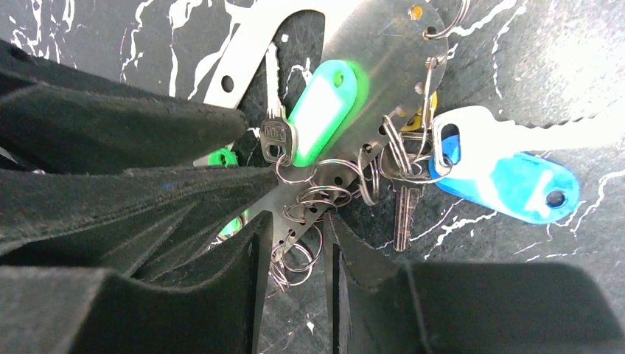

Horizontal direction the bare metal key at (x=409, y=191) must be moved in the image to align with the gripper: left.
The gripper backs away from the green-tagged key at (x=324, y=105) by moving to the left.
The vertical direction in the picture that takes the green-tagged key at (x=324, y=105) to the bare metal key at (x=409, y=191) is down.
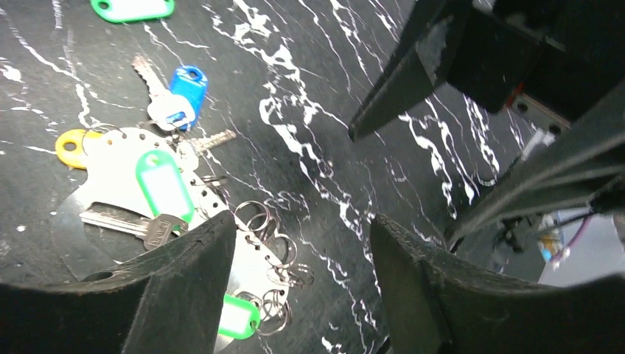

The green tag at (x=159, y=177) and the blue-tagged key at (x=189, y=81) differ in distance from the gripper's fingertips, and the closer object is the green tag.
